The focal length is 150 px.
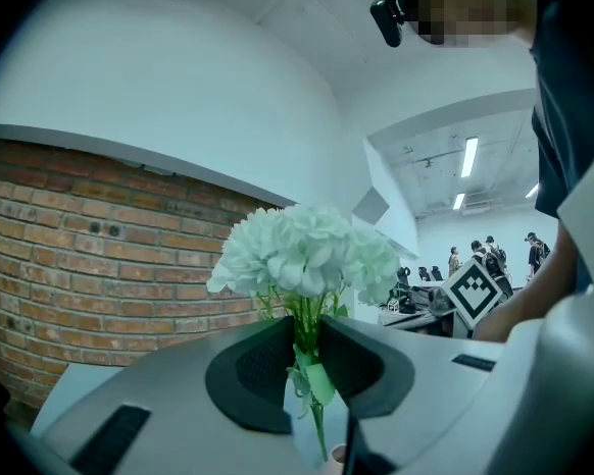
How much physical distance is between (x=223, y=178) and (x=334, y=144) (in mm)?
912

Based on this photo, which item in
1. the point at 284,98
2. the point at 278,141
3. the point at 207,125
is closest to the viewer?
the point at 207,125

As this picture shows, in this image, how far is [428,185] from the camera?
288.9cm

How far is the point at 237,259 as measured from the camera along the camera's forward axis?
99mm

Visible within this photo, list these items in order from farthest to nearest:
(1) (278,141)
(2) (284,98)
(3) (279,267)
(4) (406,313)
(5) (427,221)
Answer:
(5) (427,221) > (4) (406,313) > (2) (284,98) > (1) (278,141) > (3) (279,267)

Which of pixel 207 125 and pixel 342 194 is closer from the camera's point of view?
pixel 207 125

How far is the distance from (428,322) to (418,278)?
14.487 feet

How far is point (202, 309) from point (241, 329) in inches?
21.53

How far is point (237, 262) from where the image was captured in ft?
0.324

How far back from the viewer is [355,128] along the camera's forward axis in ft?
3.309

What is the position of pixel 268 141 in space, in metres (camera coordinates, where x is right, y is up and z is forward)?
(-0.128, 0.432, 0.624)

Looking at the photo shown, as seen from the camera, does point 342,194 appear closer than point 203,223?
No

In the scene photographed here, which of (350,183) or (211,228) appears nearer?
(211,228)

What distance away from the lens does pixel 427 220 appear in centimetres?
413.2

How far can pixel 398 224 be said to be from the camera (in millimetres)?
2167

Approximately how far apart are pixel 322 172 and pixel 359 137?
0.479 meters

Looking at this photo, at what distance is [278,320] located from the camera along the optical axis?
0.097 metres

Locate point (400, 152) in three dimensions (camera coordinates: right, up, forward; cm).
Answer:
(177.9, 149.3, 216.6)

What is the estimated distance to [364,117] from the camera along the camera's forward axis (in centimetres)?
105.9

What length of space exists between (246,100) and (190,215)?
1.883ft

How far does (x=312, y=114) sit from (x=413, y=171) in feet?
9.408

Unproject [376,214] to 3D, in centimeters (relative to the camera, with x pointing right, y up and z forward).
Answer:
(60.6, 17.9, 109.6)

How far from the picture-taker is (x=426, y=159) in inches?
85.45
